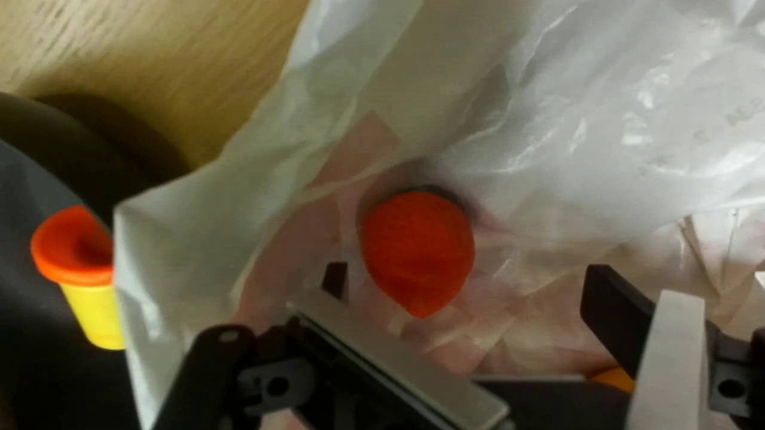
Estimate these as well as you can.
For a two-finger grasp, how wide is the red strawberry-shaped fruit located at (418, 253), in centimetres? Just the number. 4
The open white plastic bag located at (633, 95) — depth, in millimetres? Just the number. 149
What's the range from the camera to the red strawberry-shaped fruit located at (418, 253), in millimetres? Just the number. 163
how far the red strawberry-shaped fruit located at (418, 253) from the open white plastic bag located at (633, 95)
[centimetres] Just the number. 9
